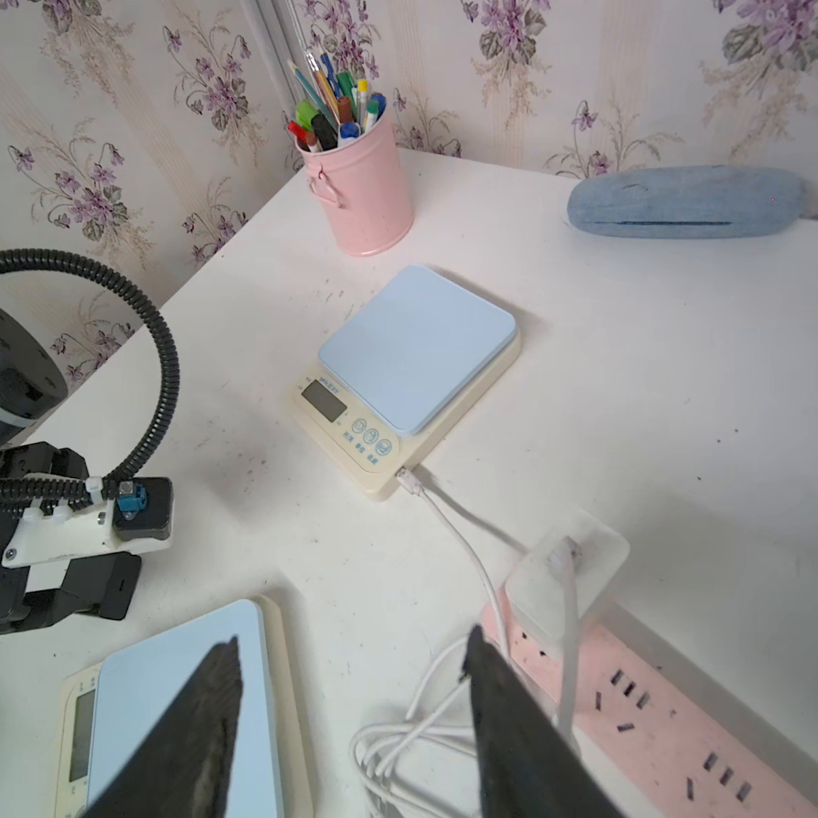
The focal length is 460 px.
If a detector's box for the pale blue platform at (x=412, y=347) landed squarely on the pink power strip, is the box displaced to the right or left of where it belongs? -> Right.
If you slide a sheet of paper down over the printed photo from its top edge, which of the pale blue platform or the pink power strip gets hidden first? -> The pale blue platform.
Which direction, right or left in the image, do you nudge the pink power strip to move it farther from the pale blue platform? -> Right.
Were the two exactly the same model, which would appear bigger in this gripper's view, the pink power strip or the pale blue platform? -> The pink power strip.
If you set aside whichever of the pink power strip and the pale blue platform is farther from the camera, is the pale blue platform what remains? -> No.
